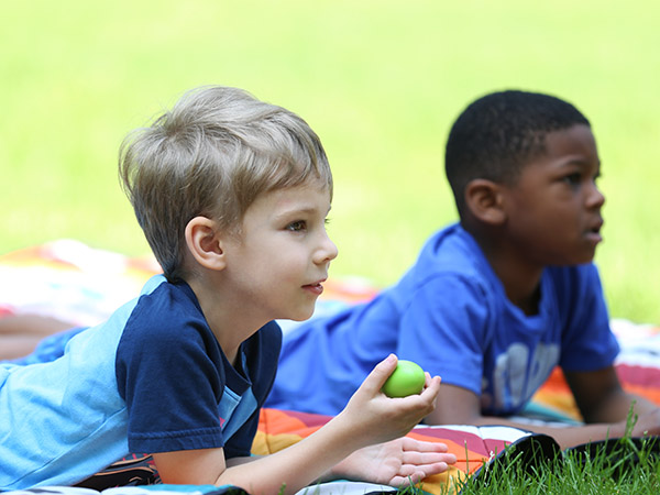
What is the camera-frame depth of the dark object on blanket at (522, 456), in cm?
519.5
